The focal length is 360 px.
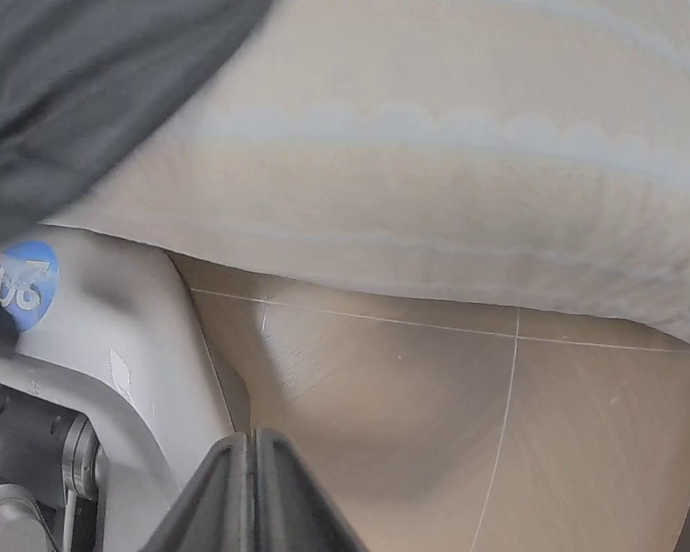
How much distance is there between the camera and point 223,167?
0.491ft

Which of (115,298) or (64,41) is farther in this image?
(115,298)

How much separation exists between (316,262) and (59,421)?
34.2cm

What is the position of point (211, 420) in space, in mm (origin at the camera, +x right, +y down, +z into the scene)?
(-110, 127, 283)

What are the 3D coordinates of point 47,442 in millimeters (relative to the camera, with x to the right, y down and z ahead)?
(-311, 194, 283)

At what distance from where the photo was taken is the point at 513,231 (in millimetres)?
179

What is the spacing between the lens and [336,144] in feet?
0.462

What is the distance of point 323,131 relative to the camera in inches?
5.45

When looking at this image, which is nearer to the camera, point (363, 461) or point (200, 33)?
point (200, 33)

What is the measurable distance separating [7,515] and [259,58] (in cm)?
33.3

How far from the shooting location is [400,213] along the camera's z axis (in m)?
0.169

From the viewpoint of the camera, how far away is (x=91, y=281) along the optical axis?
0.846ft

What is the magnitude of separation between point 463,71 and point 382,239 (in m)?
0.089

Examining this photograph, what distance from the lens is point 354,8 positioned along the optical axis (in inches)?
5.33

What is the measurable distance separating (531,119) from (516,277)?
119 millimetres

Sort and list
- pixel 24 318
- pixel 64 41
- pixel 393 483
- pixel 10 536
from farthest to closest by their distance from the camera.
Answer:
pixel 393 483
pixel 24 318
pixel 10 536
pixel 64 41

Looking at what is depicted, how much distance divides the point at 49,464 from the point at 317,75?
0.450 meters

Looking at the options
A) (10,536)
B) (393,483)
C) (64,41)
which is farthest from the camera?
(393,483)

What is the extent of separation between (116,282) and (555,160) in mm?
316

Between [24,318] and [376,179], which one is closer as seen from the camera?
[376,179]

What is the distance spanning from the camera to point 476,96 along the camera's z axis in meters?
0.138

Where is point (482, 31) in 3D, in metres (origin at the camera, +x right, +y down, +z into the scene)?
(0.067, -0.105, 0.140)

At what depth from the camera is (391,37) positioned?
0.445ft
